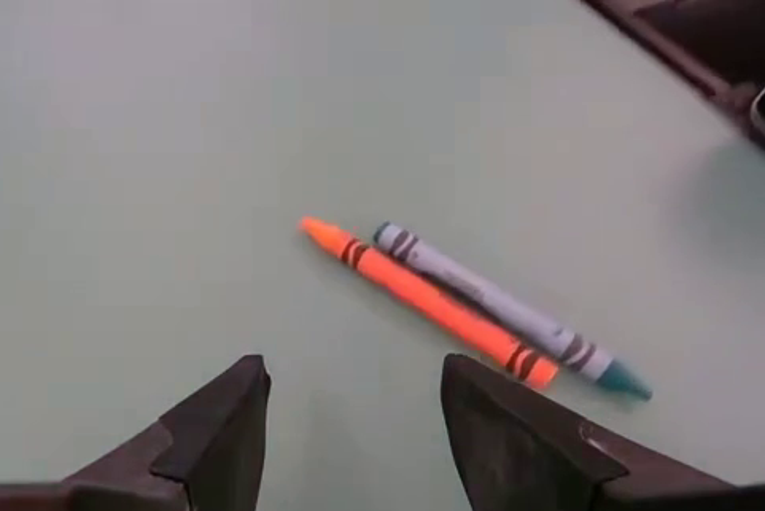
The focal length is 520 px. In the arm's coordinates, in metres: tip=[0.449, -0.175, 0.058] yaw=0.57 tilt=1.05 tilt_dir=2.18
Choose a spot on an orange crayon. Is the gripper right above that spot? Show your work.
Orange crayon: pixel (425, 303)
Spot straight below the gripper: (356, 477)
Error right in the picture ≈ 0.025 m
Error up in the picture ≈ 0.050 m
Picture right, in the arm's axes = (cos(yaw), sin(yaw)) = (cos(0.57), sin(0.57)) = (0.842, 0.540)
Picture up, in the arm's axes = (-sin(yaw), cos(yaw)) = (-0.540, 0.842)
Move = error right · picture right + error up · picture up = 0.025 · (0.842, 0.540) + 0.050 · (-0.540, 0.842) = (-0.006, 0.056) m
Goal = tip + move = (0.449, -0.175) + (-0.006, 0.056) = (0.443, -0.119) m
Distance to move = √((-0.006)² + 0.056²) = 0.056 m
Lined up (within 0.02 m)? 0.056 ≥ 0.02, so no
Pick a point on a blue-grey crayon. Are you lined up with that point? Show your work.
Blue-grey crayon: pixel (511, 311)
Spot straight below the gripper: (356, 477)
Error right in the picture ≈ 0.051 m
Error up in the picture ≈ 0.043 m
Picture right, in the arm's axes = (cos(yaw), sin(yaw)) = (cos(0.57), sin(0.57)) = (0.842, 0.540)
Picture up, in the arm's axes = (-sin(yaw), cos(yaw)) = (-0.540, 0.842)
Move = error right · picture right + error up · picture up = 0.051 · (0.842, 0.540) + 0.043 · (-0.540, 0.842) = (0.020, 0.064) m
Goal = tip + move = (0.449, -0.175) + (0.020, 0.064) = (0.469, -0.111) m
Distance to move = √(0.020² + 0.064²) = 0.067 m
Lined up (within 0.02 m)? 0.067 ≥ 0.02, so no
